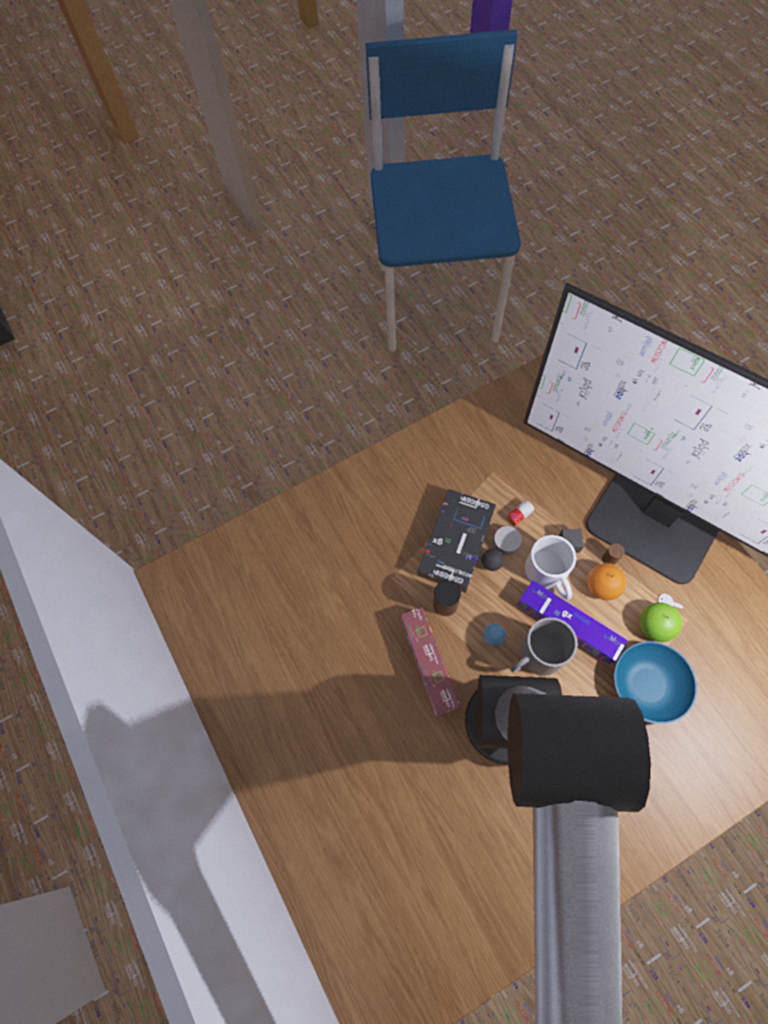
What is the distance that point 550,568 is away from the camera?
4.228 ft

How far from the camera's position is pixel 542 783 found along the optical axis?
637mm

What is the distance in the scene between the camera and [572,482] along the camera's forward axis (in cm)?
136.1

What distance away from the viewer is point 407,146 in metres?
2.896

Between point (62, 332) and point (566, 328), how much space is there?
220.1 cm

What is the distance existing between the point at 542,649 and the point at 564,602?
0.094 m

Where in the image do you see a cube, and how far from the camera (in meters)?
[573,538], 1.276 meters

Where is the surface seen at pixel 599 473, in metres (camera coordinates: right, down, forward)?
(0.434, -0.078, 1.367)

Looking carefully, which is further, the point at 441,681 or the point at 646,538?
the point at 646,538

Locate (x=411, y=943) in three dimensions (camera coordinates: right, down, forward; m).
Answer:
(0.043, 0.678, 1.065)

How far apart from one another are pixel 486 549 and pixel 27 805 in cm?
156.5

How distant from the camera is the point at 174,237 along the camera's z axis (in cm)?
274.2

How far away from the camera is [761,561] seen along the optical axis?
2137 mm

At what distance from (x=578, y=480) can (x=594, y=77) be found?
8.401 ft

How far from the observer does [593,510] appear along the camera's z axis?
1326mm

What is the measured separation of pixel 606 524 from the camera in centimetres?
131.3

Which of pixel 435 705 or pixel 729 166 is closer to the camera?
pixel 435 705

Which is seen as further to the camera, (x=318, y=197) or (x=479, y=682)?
(x=318, y=197)

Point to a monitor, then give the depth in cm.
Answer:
(656,433), 108.5 cm
